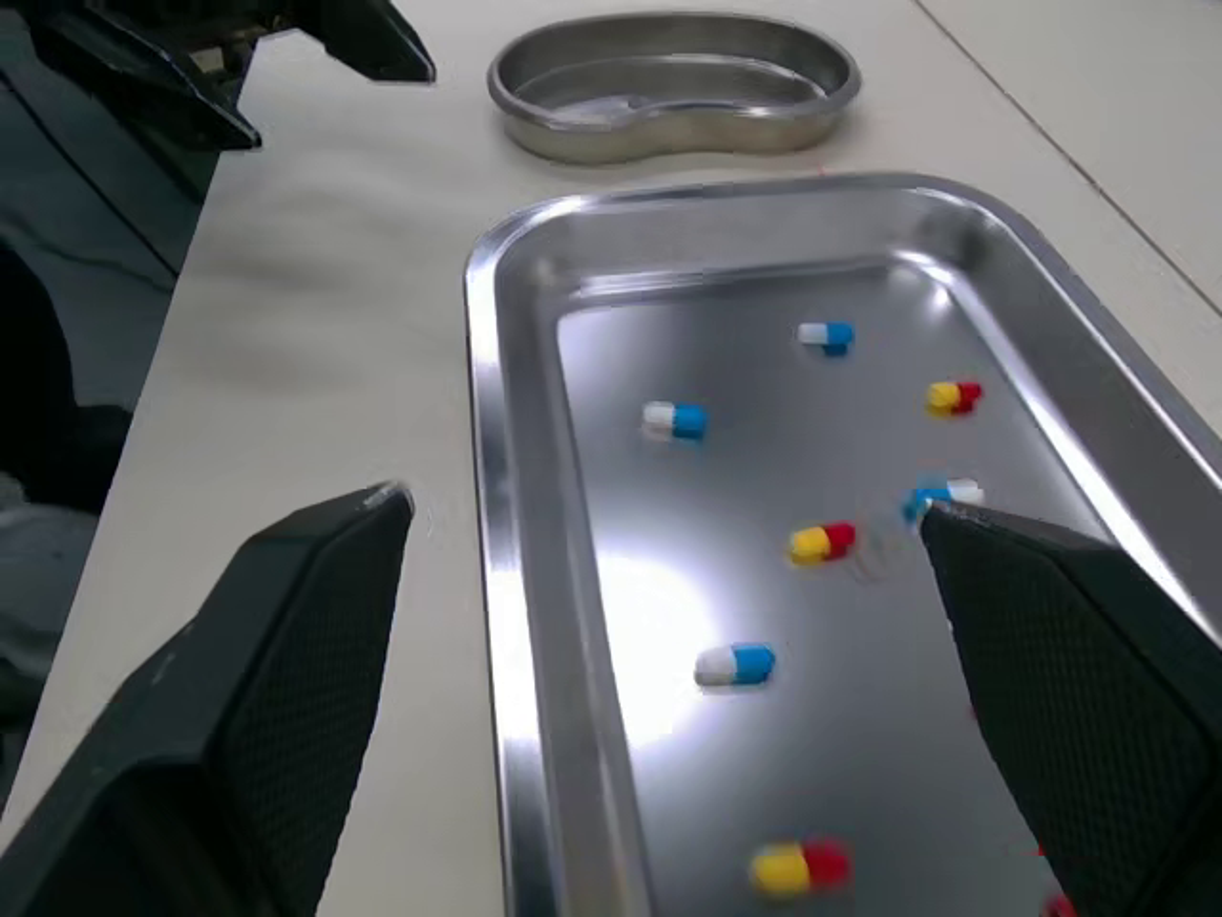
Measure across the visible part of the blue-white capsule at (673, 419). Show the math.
Physical size ≈ 2.2 cm
Endpoints: (642, 415), (704, 424)
Size in the image = √((704 - 642)² + (424 - 415)²) = 63 px
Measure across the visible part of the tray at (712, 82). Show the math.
Physical size ≈ 17.8 cm
Endpoints: (492, 97), (858, 73)
Size in the image = √((858 - 492)² + (97 - 73)²) = 367 px
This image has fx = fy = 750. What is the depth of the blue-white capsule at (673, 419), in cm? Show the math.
Depth = focal length · physical size / size in the image = 750 · 2.2 / 63 = 26.2 cm
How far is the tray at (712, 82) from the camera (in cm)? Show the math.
Depth = focal length · physical size / size in the image = 750 · 17.8 / 367 = 36.4 cm
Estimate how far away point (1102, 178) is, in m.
0.364
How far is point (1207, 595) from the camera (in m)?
0.211
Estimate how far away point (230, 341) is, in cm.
27.7
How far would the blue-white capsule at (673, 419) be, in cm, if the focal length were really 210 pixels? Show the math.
Depth = focal length · physical size / size in the image = 210 · 2.2 / 63 = 7.3 cm
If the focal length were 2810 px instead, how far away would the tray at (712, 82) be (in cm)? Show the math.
Depth = focal length · physical size / size in the image = 2810 · 17.8 / 367 = 136.3 cm
